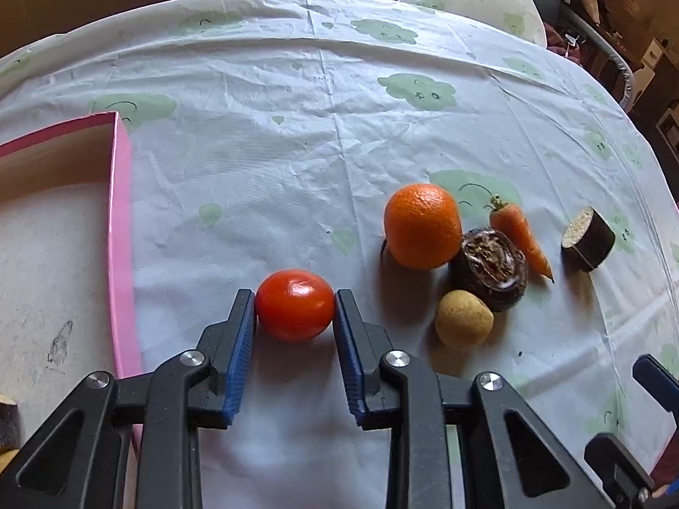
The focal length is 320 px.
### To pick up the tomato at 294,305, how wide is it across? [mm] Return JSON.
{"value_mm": 28}

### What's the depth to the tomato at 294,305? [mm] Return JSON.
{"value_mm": 106}

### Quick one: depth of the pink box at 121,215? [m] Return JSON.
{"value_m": 0.127}

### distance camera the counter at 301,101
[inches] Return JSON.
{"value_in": 7.7}

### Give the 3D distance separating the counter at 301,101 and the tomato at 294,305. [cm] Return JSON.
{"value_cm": 13.6}

